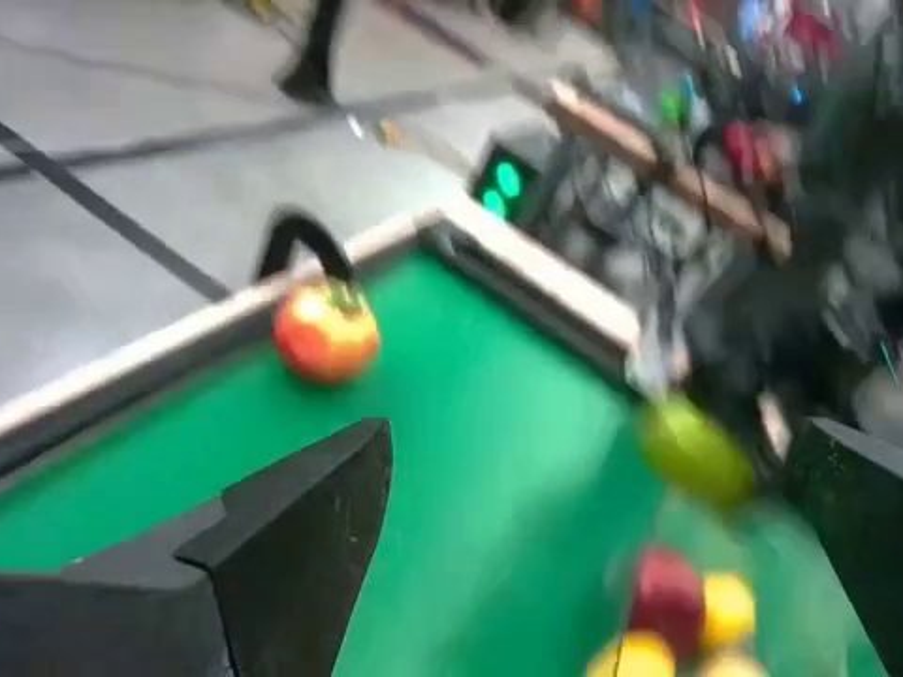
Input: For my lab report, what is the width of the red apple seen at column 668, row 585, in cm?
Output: 5.1
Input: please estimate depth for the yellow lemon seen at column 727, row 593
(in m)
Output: 0.478
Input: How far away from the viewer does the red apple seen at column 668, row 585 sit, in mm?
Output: 429
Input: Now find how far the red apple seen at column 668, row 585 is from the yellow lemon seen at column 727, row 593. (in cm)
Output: 7.9
